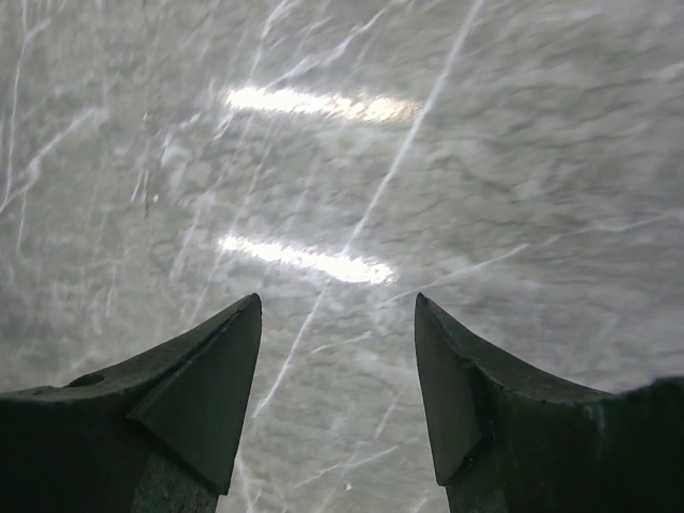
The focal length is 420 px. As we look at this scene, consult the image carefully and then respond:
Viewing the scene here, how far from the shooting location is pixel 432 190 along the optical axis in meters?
0.23

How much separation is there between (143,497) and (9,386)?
1.492 ft

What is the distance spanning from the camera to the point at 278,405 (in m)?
0.30

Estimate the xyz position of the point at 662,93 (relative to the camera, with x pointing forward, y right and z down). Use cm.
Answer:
(19.0, 14.3, -7.4)

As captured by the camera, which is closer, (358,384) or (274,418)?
(358,384)

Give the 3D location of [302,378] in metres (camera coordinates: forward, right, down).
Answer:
(0.288, -0.033, 0.085)

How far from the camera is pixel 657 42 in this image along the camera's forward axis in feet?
0.61

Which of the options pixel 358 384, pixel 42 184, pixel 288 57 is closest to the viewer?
pixel 288 57

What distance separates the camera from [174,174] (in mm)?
288

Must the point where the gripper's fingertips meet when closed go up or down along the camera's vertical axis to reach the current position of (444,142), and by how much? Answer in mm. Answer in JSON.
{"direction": "up", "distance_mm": 79}

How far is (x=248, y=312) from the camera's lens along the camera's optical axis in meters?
0.13

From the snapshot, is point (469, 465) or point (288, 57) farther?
point (288, 57)

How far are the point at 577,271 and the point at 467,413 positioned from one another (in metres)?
0.17

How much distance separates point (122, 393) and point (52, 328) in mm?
378

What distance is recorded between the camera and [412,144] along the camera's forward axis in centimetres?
23.2

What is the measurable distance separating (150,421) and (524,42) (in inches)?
8.75

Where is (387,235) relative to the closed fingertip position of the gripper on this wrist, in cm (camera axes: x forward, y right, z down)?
(9.8, 2.7, -2.9)

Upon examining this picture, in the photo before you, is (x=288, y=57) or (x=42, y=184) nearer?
(x=288, y=57)

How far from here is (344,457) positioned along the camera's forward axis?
29.1 centimetres

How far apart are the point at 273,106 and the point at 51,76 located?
186 millimetres

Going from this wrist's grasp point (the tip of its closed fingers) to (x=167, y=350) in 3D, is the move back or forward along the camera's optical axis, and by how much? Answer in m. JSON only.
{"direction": "back", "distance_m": 0.055}

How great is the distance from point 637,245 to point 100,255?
0.36 metres

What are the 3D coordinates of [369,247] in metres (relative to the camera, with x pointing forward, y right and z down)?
(0.252, 0.011, -0.004)

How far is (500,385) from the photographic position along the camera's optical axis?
0.07 meters

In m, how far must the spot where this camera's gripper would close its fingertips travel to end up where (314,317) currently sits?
0.13

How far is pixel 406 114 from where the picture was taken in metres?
0.23

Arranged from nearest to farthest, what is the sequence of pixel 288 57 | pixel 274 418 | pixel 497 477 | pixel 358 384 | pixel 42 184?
1. pixel 497 477
2. pixel 288 57
3. pixel 358 384
4. pixel 274 418
5. pixel 42 184
